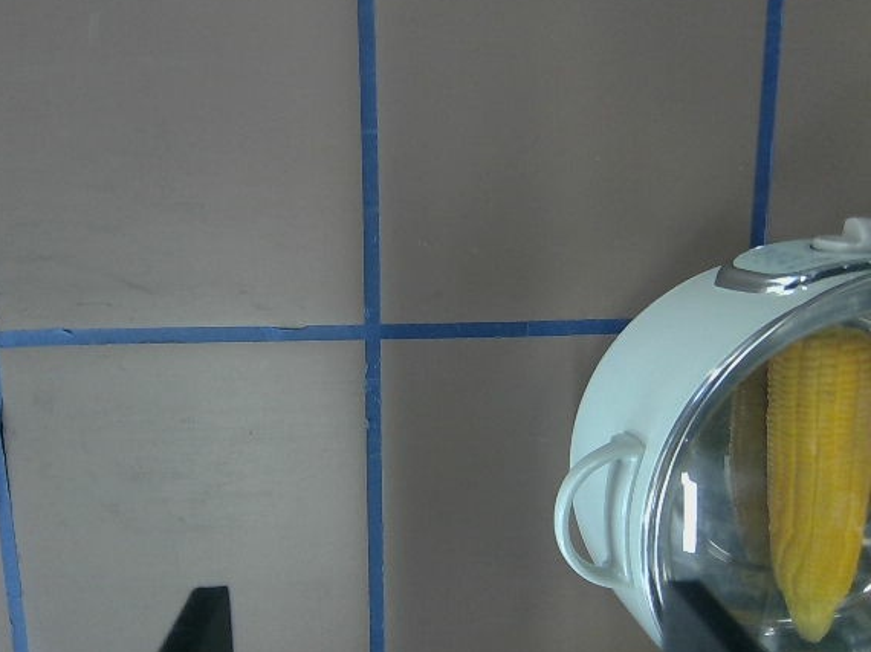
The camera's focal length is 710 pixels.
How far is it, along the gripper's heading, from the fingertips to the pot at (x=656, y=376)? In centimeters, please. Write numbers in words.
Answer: nineteen centimetres
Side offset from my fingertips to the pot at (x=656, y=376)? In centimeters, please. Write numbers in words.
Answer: right by twelve centimetres
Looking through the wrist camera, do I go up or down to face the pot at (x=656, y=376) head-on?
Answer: up
